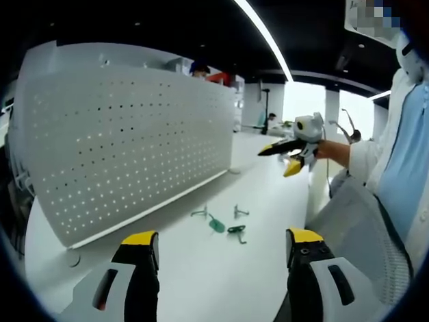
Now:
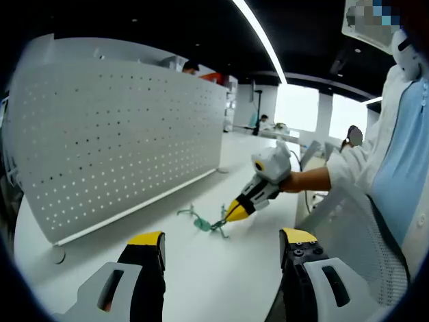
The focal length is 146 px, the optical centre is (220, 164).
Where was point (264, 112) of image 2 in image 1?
[272, 111]
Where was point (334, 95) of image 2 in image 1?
[341, 91]
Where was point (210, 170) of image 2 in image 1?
[221, 171]
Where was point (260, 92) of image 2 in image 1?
[267, 90]
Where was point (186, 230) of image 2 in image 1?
[200, 231]
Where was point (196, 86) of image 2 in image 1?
[205, 89]
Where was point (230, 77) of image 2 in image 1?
[236, 76]
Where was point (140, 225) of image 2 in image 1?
[155, 227]
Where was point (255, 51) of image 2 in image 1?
[260, 50]
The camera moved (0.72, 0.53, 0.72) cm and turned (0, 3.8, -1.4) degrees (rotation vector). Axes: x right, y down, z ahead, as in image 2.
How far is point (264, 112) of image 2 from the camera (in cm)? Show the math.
Same point in image 1: (272, 111)
Lens distortion: too large to triangulate
Depth ~ 500.3 cm
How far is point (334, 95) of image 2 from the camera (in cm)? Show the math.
Same point in image 1: (341, 91)
Lens distortion: too large to triangulate
Depth ~ 347.6 cm
